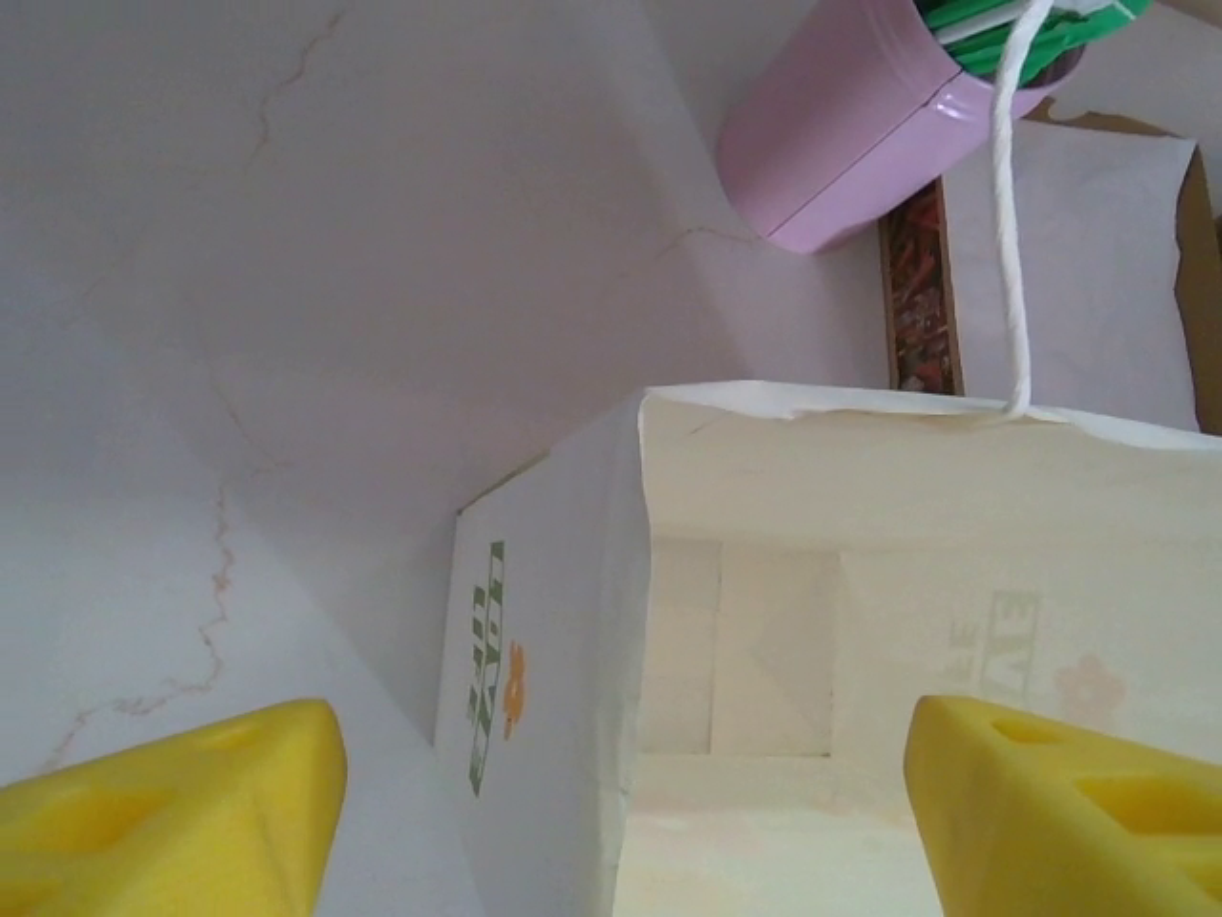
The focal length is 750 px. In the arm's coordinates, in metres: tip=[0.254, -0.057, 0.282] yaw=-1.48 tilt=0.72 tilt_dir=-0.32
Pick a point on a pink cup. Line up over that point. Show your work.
Pink cup: pixel (863, 109)
Where the gripper would land: (429, 648)
Gap right in the image: about 0.167 m
Gap up in the image: about 0.231 m
Image right, in the arm's axes = (cos(yaw), sin(yaw)) = (cos(-1.48), sin(-1.48)) = (0.091, -0.996)
Image up, in the arm's axes = (-sin(yaw), cos(yaw)) = (0.996, 0.091)
Move = gap right * image right + gap up * image up = 0.167 * (0.091, -0.996) + 0.231 * (0.996, 0.091) = (0.245, -0.145) m
Target = tip + move = (0.254, -0.057) + (0.245, -0.145) = (0.499, -0.202) m
Length of the move = sqrt(0.245^2 + (-0.145)^2) = 0.285 m
Lined up before the move (within 0.02 m)? 0.285 >= 0.02, so no
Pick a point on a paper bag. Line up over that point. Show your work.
Paper bag: pixel (745, 686)
Where the gripper would land: (429, 648)
Gap right in the image: about 0.161 m
Gap up in the image: about -0.023 m
Image right, in the arm's axes = (cos(yaw), sin(yaw)) = (cos(-1.48), sin(-1.48)) = (0.091, -0.996)
Image up, in the arm's axes = (-sin(yaw), cos(yaw)) = (0.996, 0.091)
Move = gap right * image right + gap up * image up = 0.161 * (0.091, -0.996) + (-0.023) * (0.996, 0.091) = (-0.008, -0.162) m
Target = tip + move = (0.254, -0.057) + (-0.008, -0.162) = (0.246, -0.219) m
Length of the move = sqrt((-0.008)^2 + (-0.162)^2) = 0.162 m
Lined up before the move (within 0.02 m)? 0.162 >= 0.02, so no
